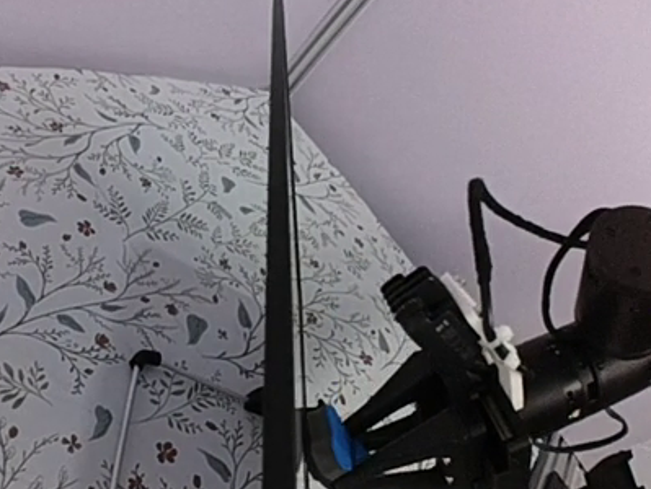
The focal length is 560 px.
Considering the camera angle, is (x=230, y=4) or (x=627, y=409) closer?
(x=230, y=4)

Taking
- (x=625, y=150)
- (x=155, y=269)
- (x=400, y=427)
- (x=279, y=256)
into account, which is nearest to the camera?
(x=279, y=256)

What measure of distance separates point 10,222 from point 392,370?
0.41 metres

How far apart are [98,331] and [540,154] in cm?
64.5

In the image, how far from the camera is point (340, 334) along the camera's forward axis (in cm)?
57.3

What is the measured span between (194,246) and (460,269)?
1.558 feet

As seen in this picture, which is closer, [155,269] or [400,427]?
[400,427]

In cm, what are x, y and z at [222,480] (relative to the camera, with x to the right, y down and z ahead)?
(-7.1, 16.6, 36.2)

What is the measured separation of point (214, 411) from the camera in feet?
1.31

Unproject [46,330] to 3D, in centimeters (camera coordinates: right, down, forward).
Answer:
(-19.1, 5.7, 34.5)

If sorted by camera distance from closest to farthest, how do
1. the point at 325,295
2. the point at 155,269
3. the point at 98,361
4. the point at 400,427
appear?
the point at 400,427, the point at 98,361, the point at 155,269, the point at 325,295

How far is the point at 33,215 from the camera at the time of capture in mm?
401

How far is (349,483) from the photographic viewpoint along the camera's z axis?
0.921 ft

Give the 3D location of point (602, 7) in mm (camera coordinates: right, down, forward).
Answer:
(398, -341, 683)

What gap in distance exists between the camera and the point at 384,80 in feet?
2.86

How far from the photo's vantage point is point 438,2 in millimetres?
805

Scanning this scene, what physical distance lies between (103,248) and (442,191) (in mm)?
558

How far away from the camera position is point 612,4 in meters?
0.67

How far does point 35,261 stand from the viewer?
37.4 cm

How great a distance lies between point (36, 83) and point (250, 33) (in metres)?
0.36

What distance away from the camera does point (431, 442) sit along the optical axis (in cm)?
26.8

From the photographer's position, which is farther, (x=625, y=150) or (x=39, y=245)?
(x=625, y=150)

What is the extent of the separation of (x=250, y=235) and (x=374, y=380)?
20.1 centimetres
